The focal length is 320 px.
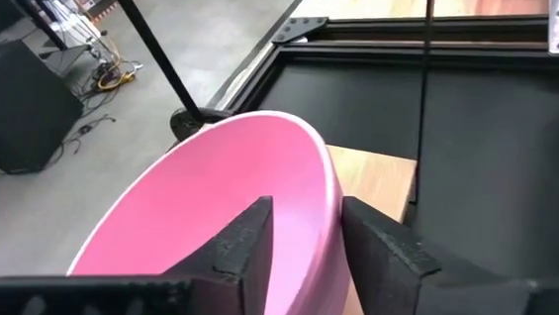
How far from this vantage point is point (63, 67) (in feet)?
8.802

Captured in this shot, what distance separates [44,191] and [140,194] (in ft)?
7.032

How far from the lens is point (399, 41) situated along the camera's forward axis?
1.201 ft

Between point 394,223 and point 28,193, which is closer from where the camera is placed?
point 394,223

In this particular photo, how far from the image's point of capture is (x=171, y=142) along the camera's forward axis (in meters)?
1.826

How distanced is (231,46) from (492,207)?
2.368 metres

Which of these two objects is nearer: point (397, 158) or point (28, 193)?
point (397, 158)

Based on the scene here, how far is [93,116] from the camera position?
2252 millimetres

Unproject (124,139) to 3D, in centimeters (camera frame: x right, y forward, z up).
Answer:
(-96.2, 197.4, 11.4)

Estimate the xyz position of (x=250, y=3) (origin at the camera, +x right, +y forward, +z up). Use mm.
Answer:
(-249, 2756, 1336)

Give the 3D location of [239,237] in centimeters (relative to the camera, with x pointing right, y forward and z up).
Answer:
(-0.9, 7.4, -1.8)

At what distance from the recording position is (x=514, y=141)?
254 mm

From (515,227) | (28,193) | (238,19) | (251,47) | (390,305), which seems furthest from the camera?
(238,19)

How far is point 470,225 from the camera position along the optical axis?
0.224 metres

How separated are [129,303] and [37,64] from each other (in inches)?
100.60

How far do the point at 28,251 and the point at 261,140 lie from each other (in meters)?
1.952

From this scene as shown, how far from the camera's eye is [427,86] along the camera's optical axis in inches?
12.48

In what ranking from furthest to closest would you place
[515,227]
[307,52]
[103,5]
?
[103,5] > [307,52] > [515,227]

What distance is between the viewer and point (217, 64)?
225.8cm

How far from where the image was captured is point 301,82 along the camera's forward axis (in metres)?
0.378

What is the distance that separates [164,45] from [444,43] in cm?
277.6

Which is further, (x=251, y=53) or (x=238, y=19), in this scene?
(x=238, y=19)
